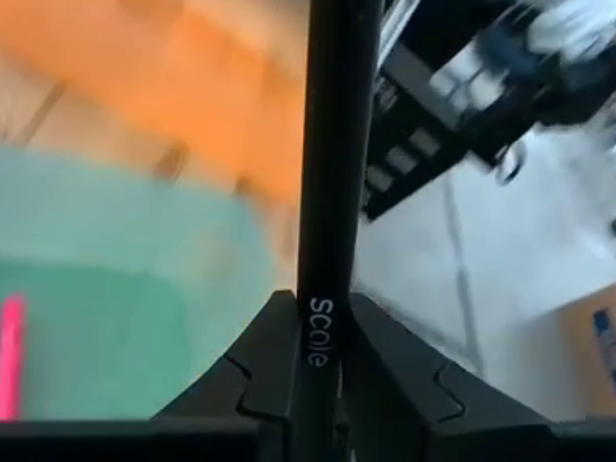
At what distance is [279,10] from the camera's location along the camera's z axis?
50.8 centimetres

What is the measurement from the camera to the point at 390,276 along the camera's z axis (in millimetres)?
2165

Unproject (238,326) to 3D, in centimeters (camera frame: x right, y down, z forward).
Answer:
(-4.2, 5.7, 31.0)

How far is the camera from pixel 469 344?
91.11 inches

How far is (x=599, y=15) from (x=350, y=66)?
3.746 metres

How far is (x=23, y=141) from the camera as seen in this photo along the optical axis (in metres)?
0.272

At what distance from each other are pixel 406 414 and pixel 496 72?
12.866 feet

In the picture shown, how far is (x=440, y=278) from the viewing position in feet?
8.009

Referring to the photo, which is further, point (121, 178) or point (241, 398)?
point (121, 178)

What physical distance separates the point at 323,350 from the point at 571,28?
3.758 metres

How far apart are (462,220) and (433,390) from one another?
3.007 metres

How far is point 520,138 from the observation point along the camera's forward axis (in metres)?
0.727

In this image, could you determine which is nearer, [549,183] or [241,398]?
[241,398]

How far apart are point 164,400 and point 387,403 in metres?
0.210

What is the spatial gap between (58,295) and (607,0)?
3.709 m

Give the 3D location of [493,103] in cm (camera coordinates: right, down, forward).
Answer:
(25.4, -17.6, 72.7)

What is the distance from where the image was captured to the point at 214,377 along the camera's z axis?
0.068 metres

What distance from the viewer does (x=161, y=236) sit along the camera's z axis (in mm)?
305

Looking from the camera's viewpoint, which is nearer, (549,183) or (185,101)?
(185,101)

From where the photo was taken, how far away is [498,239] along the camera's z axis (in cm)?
315.3

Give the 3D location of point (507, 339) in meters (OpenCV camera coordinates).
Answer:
(0.968, 0.528, 2.578)

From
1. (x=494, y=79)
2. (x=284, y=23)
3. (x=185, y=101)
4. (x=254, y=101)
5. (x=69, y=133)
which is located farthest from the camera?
(x=494, y=79)

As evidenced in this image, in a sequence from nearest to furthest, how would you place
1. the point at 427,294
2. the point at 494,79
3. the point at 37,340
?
the point at 37,340 → the point at 427,294 → the point at 494,79
